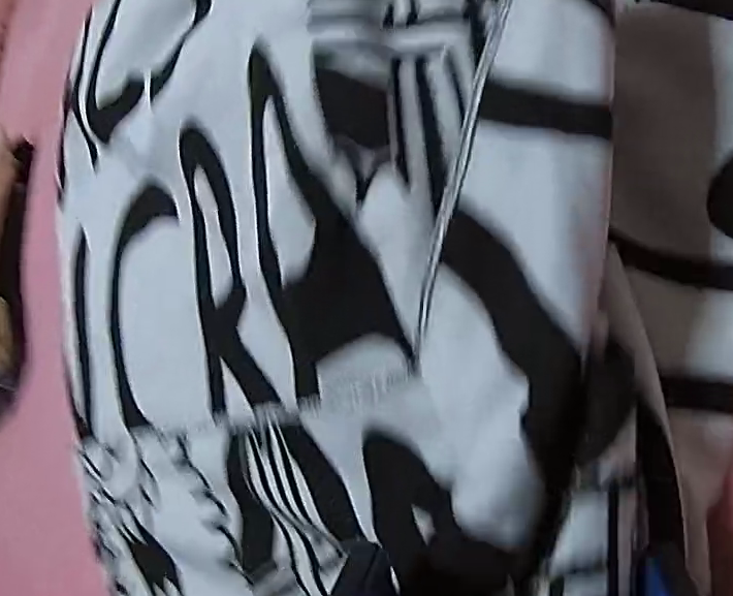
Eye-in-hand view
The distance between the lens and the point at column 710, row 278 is 0.136 m.
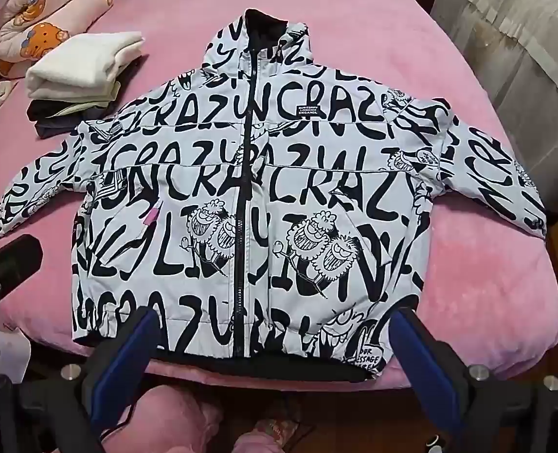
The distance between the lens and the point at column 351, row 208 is 0.431 m.
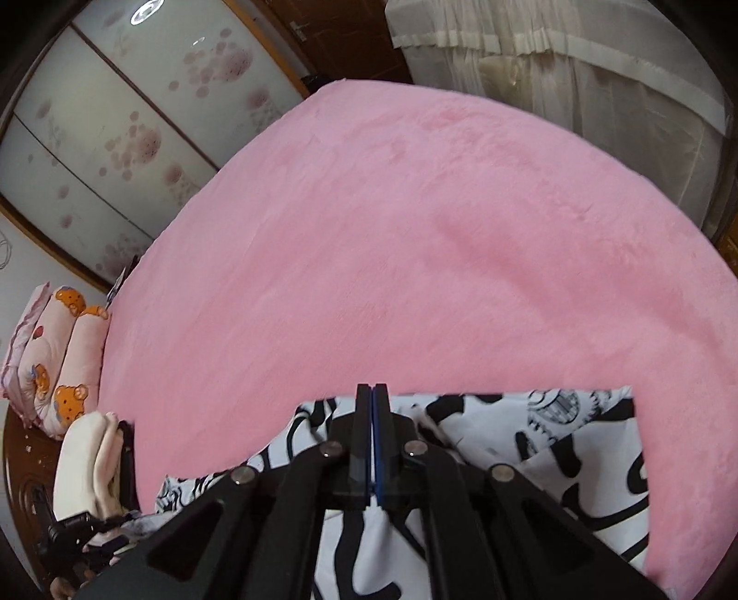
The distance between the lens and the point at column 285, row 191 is 0.500 m.
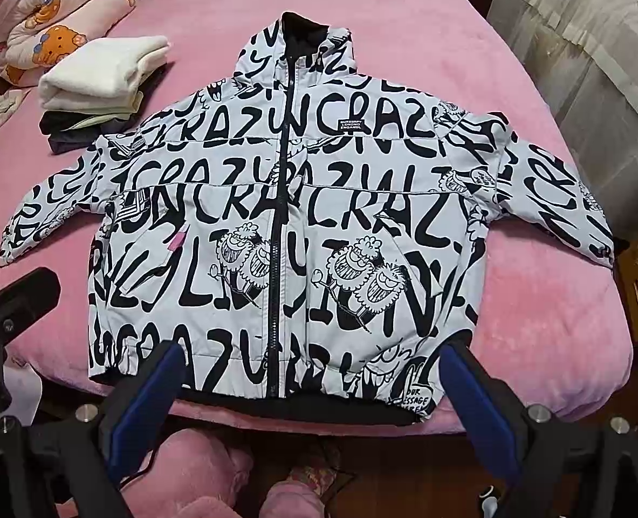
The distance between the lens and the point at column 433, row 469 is 0.765 m.
